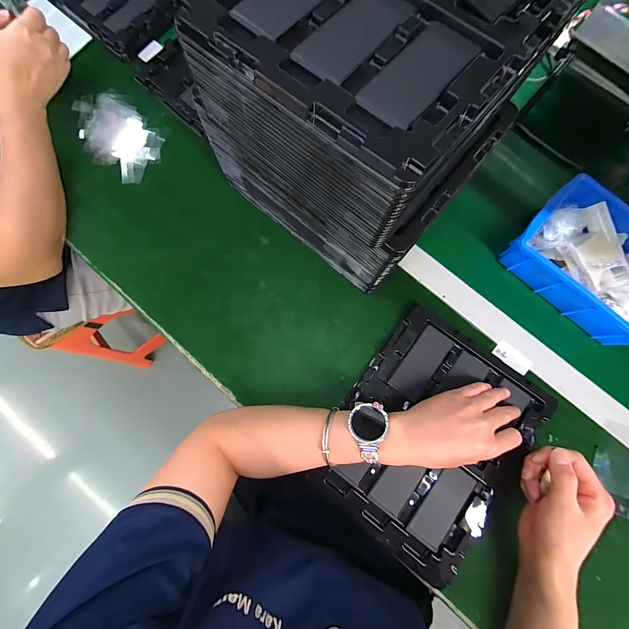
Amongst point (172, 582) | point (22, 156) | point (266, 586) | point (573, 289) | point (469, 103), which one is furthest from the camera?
point (22, 156)

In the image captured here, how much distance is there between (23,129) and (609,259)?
2.566 feet

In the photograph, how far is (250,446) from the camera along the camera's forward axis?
1.060 feet

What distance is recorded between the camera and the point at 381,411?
0.312m

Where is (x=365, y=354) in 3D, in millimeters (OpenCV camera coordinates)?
(71, 55, 398)

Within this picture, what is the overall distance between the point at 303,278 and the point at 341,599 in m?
0.347

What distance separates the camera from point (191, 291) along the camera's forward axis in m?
0.417

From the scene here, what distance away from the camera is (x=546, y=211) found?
0.361m

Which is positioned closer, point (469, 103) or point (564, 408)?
point (469, 103)

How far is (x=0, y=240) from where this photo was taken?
36.4 centimetres

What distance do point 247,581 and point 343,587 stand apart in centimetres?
8.8

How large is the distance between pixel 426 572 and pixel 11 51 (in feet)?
2.686

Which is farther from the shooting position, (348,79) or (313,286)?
(313,286)

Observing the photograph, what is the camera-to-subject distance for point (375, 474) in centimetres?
36.4

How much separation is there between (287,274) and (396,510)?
13.40 inches

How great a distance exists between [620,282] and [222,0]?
0.507 meters

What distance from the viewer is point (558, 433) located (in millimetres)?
372

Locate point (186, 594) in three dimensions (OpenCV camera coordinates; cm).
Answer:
(-9.5, 20.8, 21.1)

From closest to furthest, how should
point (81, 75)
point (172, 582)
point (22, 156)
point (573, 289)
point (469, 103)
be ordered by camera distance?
point (469, 103) → point (172, 582) → point (573, 289) → point (22, 156) → point (81, 75)

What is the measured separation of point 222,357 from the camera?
39.9 centimetres

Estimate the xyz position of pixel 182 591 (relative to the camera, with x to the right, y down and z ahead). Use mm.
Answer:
(-98, 206, 211)

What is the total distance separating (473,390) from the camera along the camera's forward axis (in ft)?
1.108

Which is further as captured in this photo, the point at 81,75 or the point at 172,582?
the point at 81,75
